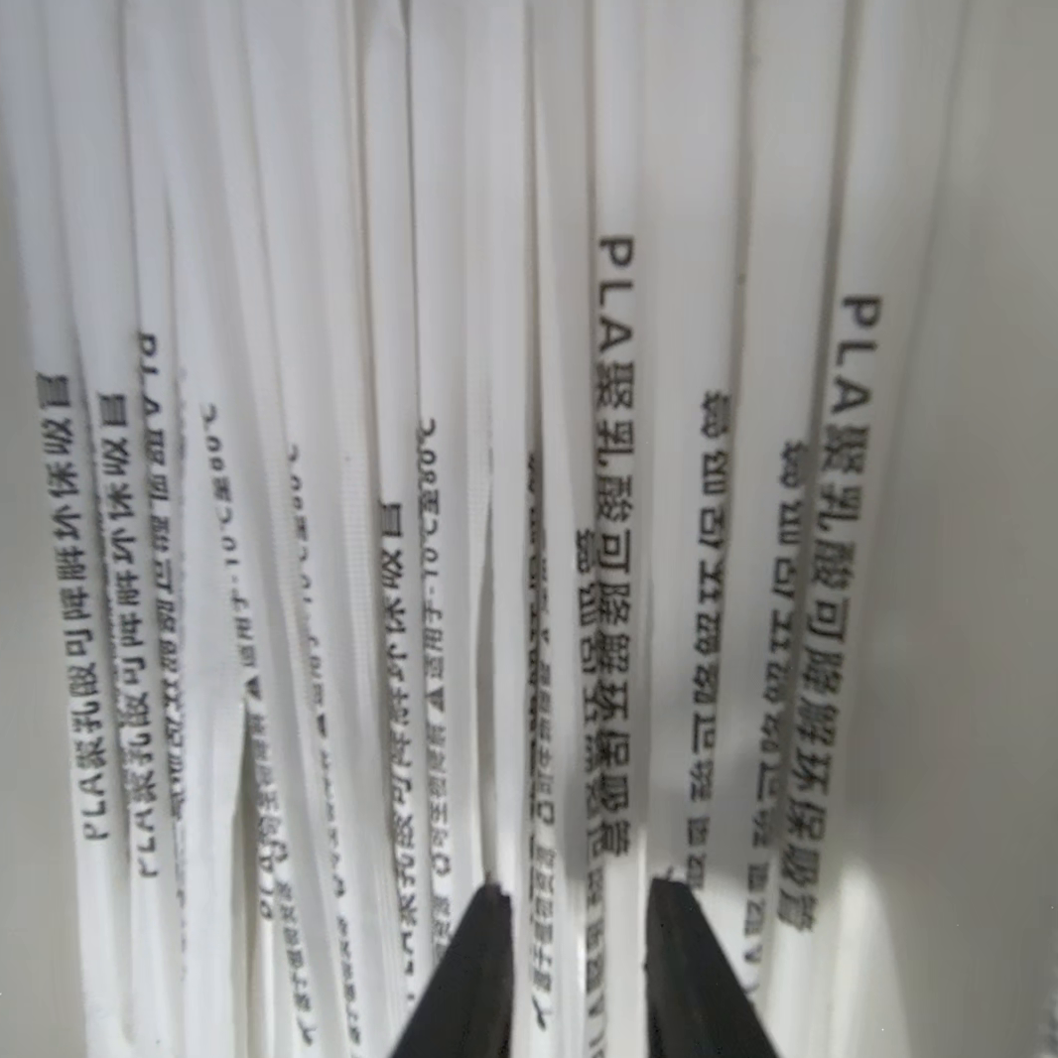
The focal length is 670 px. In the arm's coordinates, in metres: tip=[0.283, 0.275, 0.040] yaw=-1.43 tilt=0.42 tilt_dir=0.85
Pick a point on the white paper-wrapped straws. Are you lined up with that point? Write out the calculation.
White paper-wrapped straws: pixel (615, 563)
Where the gripper would land: (612, 848)
Error right in the picture ≈ -0.001 m
Error up in the picture ≈ 0.046 m
Picture right, in the arm's axes = (cos(yaw), sin(yaw)) = (cos(-1.43), sin(-1.43)) = (0.140, -0.990)
Picture up, in the arm's axes = (-sin(yaw), cos(yaw)) = (0.990, 0.140)
Move = error right · picture right + error up · picture up = -0.001 · (0.140, -0.990) + 0.046 · (0.990, 0.140) = (0.045, 0.007) m
Goal = tip + move = (0.283, 0.275) + (0.045, 0.007) = (0.328, 0.282) m
Distance to move = √(0.045² + 0.007²) = 0.046 m
Lined up (within 0.02 m)? 0.046 ≥ 0.02, so no
